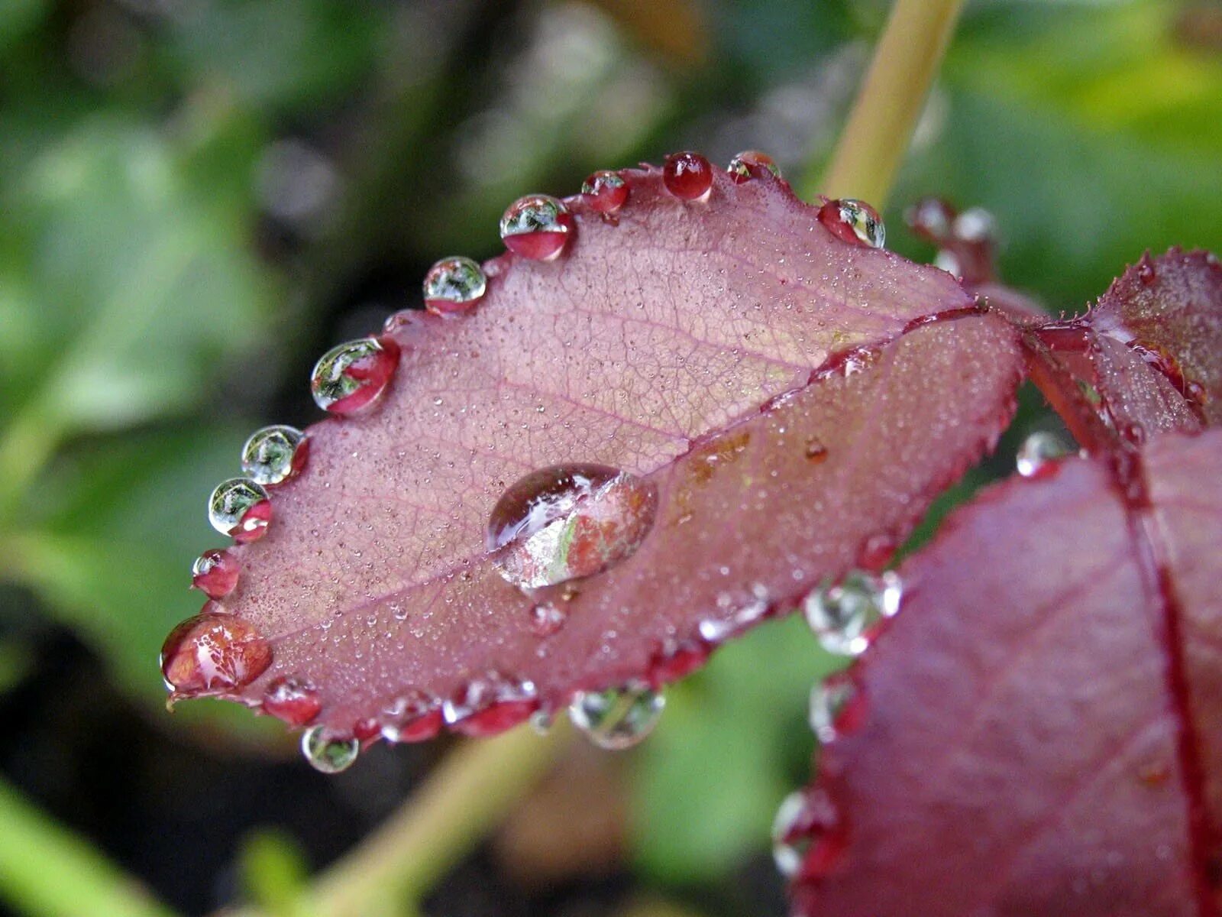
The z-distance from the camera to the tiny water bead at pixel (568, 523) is 2.4 in.
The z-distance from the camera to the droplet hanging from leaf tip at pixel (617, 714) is 2.8 in.
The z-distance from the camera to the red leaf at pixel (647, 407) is 2.4 in.
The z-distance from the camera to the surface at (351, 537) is 2.3 in.
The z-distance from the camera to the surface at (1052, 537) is 2.1 in.
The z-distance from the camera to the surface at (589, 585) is 2.3 in.
